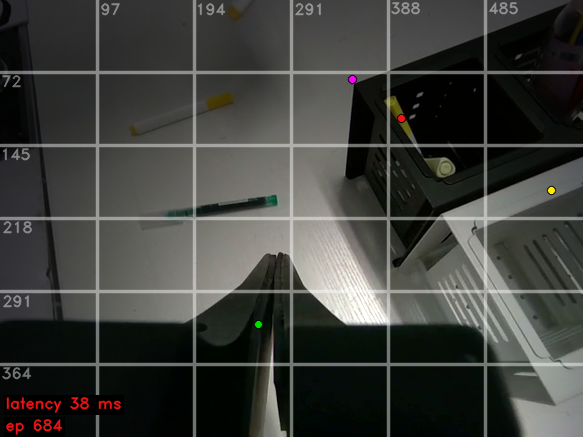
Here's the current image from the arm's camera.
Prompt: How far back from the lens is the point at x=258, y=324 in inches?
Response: About 3.1 inches from the camera.

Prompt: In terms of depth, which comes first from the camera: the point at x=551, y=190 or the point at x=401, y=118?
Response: Pretty sure it's the point at x=551, y=190.

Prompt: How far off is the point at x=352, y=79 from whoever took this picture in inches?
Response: Somewhere near 16.3 inches.

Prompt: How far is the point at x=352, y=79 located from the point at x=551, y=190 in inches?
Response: 10.6 inches

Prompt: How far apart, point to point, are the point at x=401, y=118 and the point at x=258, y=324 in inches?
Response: Somewhere around 8.4 inches.

